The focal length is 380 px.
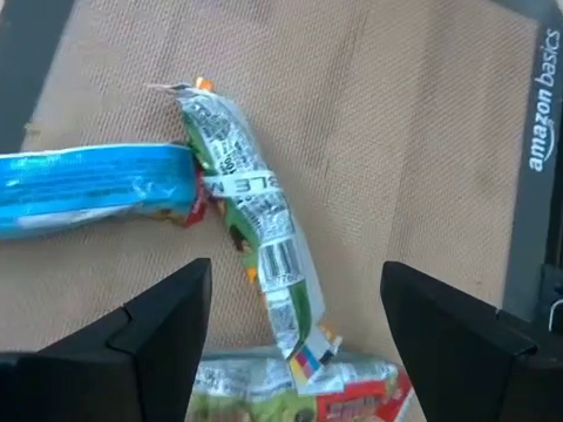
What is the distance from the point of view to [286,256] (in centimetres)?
15.0

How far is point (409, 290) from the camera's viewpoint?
89 mm

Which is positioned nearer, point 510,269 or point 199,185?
point 199,185

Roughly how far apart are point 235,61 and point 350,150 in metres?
0.071

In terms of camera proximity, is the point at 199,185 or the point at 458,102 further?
the point at 458,102

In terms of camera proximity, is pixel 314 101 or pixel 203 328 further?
pixel 314 101

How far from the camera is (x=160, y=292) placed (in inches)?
3.13

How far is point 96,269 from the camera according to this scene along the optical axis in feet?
0.513

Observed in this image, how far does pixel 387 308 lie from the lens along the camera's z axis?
0.328 ft

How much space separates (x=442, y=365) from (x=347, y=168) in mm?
125

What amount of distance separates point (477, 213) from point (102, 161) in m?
0.186

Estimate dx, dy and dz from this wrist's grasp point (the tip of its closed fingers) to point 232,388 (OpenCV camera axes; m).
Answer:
(-0.025, 0.048, 0.033)

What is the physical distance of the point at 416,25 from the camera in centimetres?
21.2

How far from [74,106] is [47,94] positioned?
1.2 centimetres

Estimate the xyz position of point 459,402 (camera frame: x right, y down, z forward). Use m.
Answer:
(0.034, 0.036, 0.072)

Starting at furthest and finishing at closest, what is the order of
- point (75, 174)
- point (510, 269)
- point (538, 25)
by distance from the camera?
point (538, 25)
point (510, 269)
point (75, 174)

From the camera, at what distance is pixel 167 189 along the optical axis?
0.481ft

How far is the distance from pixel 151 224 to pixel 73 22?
96 mm

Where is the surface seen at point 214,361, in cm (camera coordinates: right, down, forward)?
(-2.7, 6.0, 15.0)

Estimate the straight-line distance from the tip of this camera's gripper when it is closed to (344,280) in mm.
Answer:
78

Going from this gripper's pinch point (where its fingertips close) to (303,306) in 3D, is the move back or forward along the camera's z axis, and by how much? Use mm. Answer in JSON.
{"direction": "forward", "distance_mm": 40}

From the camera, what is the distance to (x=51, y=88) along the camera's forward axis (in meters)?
0.160

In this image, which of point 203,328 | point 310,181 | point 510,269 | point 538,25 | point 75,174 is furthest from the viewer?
point 538,25

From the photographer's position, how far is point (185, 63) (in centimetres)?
17.6

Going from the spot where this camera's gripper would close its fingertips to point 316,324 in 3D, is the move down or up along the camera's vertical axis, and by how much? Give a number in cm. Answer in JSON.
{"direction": "down", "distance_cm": 2.7}

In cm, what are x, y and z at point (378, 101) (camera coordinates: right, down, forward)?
(5.0, -5.7, 20.0)
